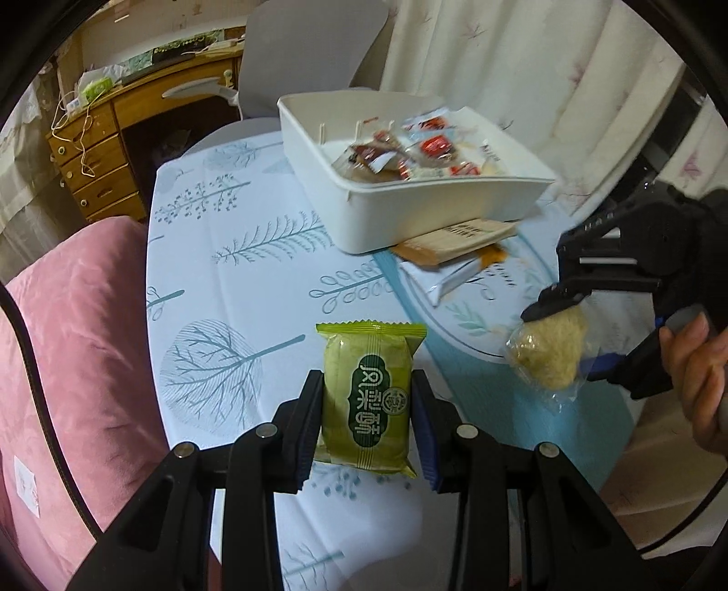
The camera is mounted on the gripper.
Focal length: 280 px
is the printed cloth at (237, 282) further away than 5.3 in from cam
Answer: Yep.
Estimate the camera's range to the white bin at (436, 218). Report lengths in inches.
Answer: Approx. 10.2 in.
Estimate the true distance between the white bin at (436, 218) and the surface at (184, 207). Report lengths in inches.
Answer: Approx. 11.4 in.
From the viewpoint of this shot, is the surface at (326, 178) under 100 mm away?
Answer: Nope.
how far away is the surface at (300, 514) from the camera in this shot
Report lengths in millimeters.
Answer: Approx. 151 mm.
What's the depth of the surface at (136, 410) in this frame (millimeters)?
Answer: Approx. 318 mm.
